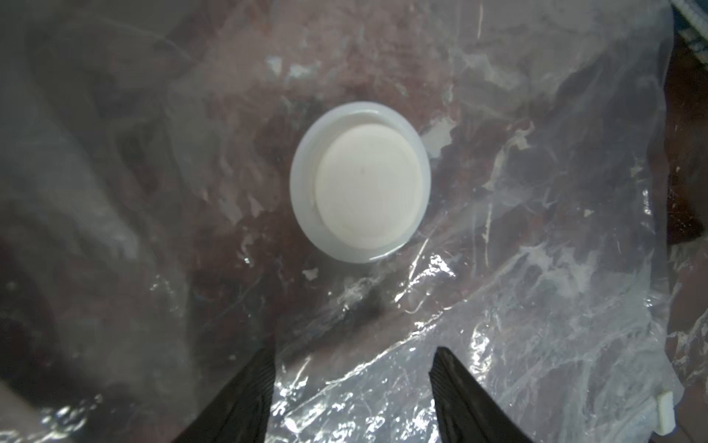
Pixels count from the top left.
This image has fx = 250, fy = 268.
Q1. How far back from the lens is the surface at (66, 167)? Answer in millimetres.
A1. ~72 mm.

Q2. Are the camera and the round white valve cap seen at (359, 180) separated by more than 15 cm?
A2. No.

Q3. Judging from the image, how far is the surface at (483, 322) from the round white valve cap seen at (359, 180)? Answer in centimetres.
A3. ~10.6 cm.

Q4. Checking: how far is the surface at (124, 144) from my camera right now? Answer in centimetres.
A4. ~7.6 cm.

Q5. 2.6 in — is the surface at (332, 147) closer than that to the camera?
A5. No.

